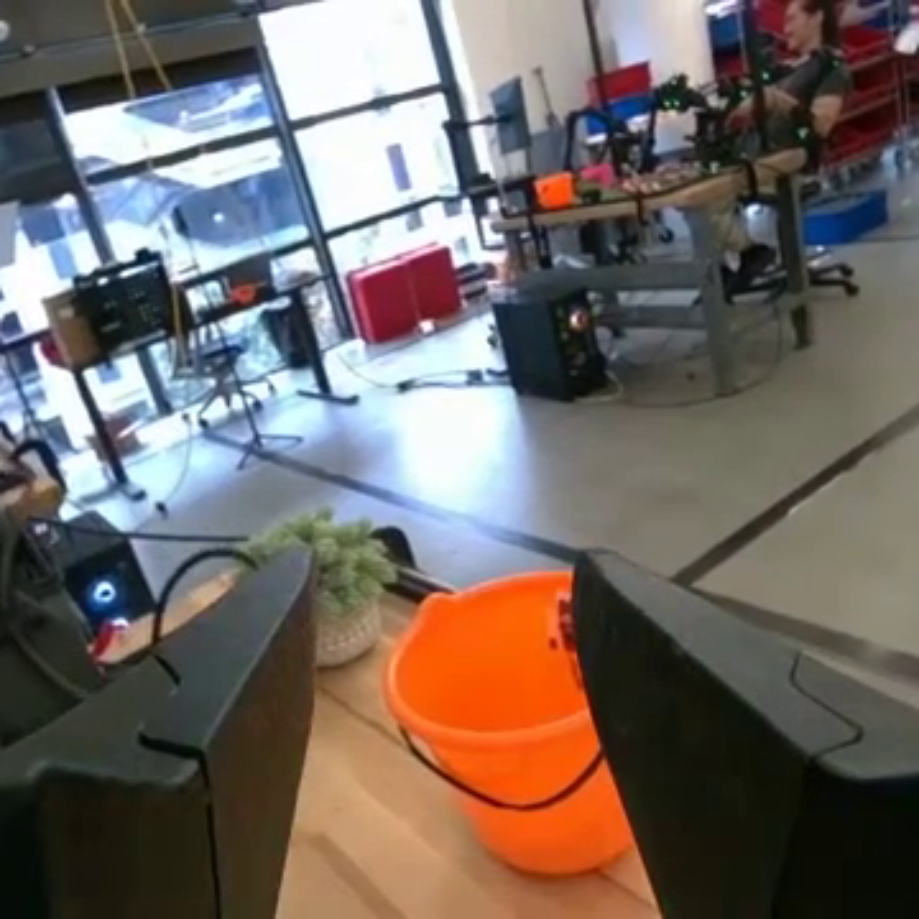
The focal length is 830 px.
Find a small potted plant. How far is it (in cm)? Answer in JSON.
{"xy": [356, 573], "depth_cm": 74.2}
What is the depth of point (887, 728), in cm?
6.4
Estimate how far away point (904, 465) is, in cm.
252.4
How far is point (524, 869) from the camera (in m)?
0.50
